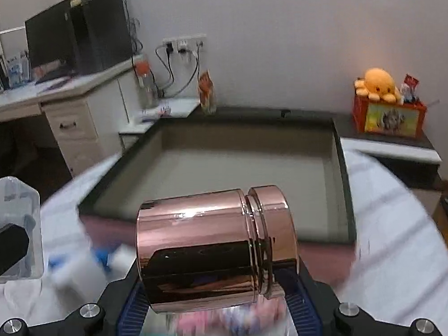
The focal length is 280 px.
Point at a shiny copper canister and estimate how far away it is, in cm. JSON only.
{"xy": [211, 250], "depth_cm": 9.1}
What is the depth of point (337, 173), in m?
0.314
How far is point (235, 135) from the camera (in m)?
0.425
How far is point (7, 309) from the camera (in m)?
0.225
